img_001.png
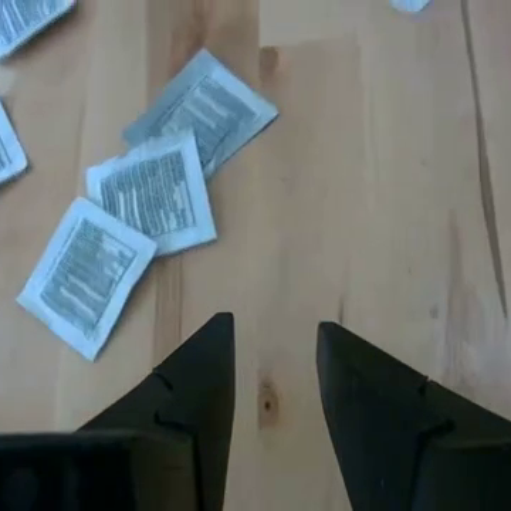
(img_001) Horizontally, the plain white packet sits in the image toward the left.
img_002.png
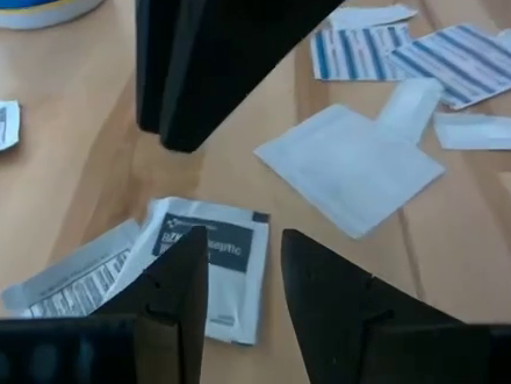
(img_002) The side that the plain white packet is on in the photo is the right.
